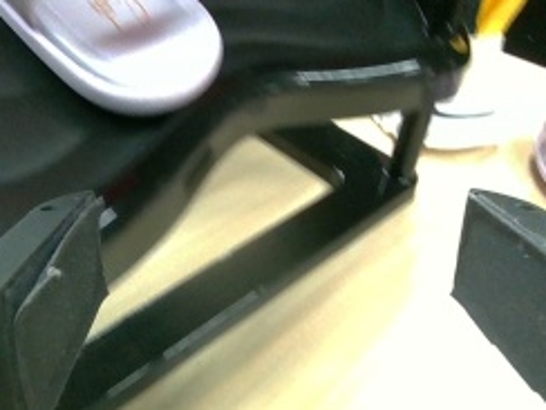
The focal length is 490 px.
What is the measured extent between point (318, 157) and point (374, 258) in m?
0.076

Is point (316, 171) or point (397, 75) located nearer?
point (397, 75)

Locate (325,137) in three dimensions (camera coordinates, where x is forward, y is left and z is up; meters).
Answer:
(0.317, -0.033, 0.044)

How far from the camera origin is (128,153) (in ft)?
0.432

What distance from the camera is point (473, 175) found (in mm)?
321

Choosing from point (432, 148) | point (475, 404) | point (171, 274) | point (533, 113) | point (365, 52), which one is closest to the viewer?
point (365, 52)

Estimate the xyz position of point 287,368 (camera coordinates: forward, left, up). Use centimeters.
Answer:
(20.8, -0.6, -6.9)

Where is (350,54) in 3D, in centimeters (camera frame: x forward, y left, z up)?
(18.2, -2.8, 5.6)

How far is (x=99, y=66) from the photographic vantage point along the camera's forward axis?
0.129m

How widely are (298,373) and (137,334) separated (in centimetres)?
6.9

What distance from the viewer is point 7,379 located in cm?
6.2

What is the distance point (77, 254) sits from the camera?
80 millimetres

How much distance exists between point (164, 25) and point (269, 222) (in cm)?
14.8

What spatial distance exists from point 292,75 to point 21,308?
12.7 centimetres

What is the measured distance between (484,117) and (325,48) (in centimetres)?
17.5

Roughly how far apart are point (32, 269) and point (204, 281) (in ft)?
0.512

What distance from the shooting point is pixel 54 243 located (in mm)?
75

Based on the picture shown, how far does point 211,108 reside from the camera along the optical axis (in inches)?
5.76

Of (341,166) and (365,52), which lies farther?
(341,166)

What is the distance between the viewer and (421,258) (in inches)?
10.35

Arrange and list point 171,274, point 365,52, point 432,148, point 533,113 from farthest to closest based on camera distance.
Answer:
1. point 533,113
2. point 432,148
3. point 171,274
4. point 365,52

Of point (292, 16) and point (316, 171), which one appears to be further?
point (316, 171)

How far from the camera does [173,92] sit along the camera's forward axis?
0.137m
